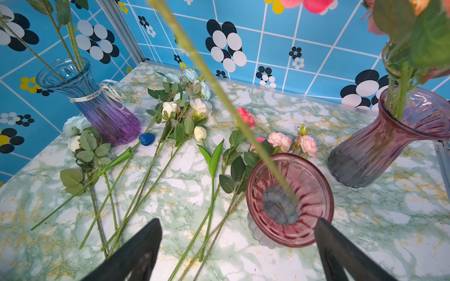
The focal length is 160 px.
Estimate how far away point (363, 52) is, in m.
0.431
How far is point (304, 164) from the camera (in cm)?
20.5
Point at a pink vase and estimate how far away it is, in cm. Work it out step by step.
Pixel: (253, 194)
Opposite edges: (262, 231), (315, 166)
Size in pixels = sqrt((315 - 262)^2 + (231 - 166)^2) = 84 px
Real size ≈ 9.8 cm
Distance = focal length * real size / size in pixels = 160 * 9.8 / 84 = 18.7 cm
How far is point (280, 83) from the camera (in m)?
0.601
